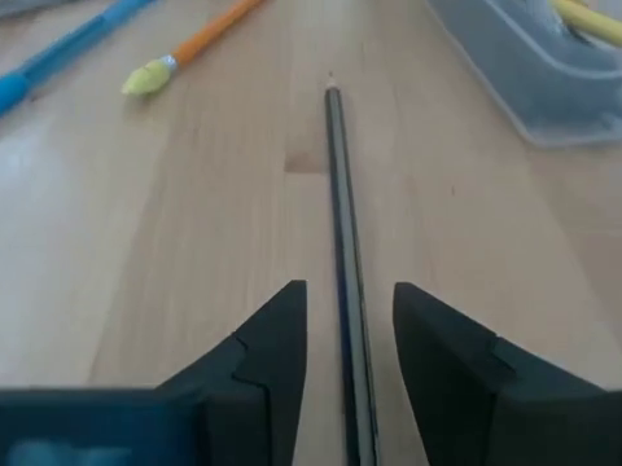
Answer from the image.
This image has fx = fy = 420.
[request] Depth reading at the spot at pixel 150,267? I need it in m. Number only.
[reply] 0.131
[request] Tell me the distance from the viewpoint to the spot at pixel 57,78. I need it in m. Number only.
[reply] 0.204
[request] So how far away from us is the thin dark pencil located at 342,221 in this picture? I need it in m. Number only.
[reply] 0.141
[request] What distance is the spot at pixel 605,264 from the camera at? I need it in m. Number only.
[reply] 0.128
